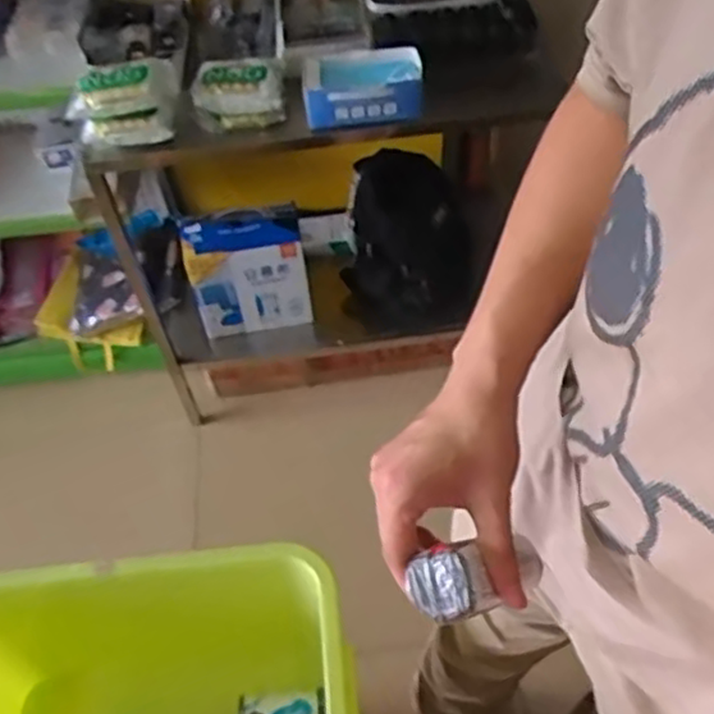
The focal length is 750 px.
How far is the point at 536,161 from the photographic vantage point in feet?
1.617

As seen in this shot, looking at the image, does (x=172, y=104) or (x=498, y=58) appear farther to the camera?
(x=498, y=58)

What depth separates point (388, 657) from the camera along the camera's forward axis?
4.803 ft

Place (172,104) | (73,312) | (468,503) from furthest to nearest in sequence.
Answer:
(73,312)
(172,104)
(468,503)

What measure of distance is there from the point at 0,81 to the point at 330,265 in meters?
0.779

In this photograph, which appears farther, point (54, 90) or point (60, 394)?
point (60, 394)

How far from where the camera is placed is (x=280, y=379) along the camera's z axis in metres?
1.861

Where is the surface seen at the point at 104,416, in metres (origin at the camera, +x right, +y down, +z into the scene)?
(-0.643, 0.151, 1.916)

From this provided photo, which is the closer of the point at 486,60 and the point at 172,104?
the point at 172,104

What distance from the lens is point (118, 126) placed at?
1190 mm

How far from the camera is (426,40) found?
4.343 feet

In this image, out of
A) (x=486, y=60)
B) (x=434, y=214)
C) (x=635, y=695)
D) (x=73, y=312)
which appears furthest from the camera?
(x=73, y=312)

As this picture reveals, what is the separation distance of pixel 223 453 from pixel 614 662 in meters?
1.400

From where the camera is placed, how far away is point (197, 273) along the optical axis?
1.527 metres

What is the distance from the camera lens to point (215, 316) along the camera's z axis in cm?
163.4

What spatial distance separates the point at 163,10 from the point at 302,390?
2.993 ft

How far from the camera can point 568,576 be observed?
0.594 metres

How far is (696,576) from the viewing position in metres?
0.366

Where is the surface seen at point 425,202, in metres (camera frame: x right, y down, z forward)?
(0.143, -0.323, 1.571)

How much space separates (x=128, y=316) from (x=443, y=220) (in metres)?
0.751

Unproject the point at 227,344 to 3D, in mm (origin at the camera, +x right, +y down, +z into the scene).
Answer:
(-296, -28, 1717)

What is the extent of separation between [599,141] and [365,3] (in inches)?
42.12

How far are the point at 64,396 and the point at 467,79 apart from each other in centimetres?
127.3
